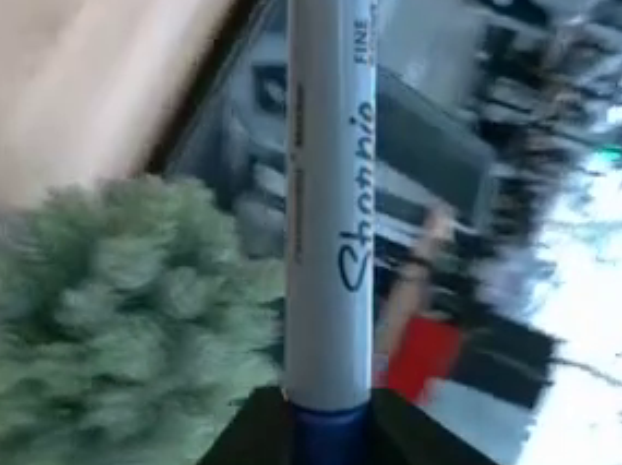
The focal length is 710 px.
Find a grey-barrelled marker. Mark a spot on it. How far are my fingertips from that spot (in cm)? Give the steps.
Where the fingertips would meet: pixel (320, 416), depth ~ 10.9 cm
Grey-barrelled marker: pixel (330, 186), depth ~ 9.5 cm
Forward = object depth - fingertip depth = 9.5 - 10.9 = -1.4 cm
Right of the fingertips ~ 0.0 cm
Down from the fingertips ~ -3.3 cm
Straight-line distance = sqrt(forward**2 + right**2 + down**2) = sqrt((-1.4)**2 + 0.0**2 + (-3.3)**2) = 3.6 cm
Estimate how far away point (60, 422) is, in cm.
23.3
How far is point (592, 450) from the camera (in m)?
3.810
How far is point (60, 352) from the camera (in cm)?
22.7
